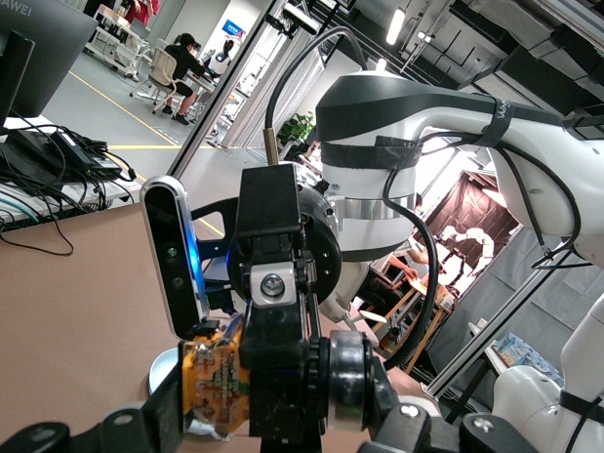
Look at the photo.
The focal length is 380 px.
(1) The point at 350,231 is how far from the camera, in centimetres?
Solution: It's roughly 40 centimetres from the lens.
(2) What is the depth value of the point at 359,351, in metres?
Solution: Somewhere near 0.13 metres.
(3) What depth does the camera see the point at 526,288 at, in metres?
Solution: Roughly 1.25 metres from the viewpoint.
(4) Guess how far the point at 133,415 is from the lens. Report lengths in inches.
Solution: It's roughly 4 inches from the lens.
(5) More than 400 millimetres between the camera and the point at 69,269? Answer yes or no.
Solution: Yes
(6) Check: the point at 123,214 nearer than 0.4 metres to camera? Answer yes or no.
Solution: No
